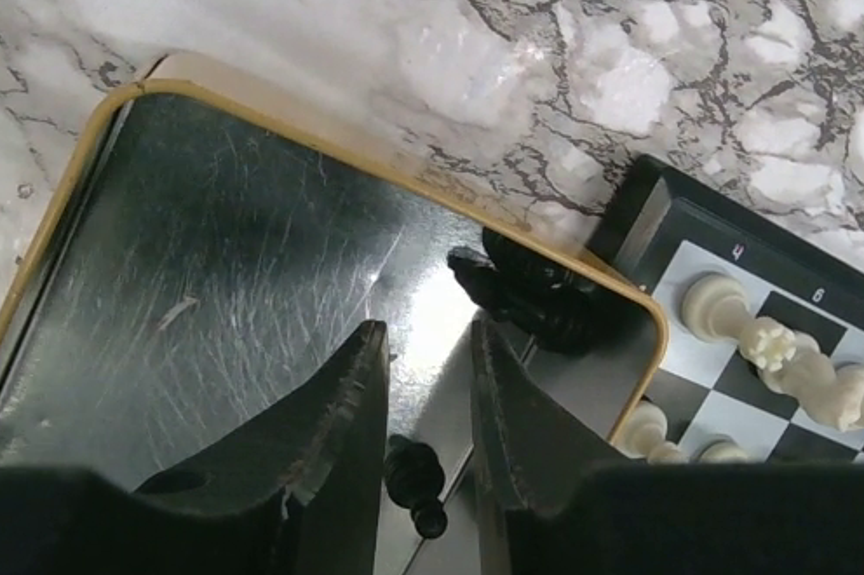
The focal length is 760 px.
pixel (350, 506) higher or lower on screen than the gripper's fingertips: lower
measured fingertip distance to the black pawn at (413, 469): 6.2 cm
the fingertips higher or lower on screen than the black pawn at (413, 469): higher
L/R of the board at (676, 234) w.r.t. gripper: right
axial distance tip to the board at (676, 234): 3.9 cm
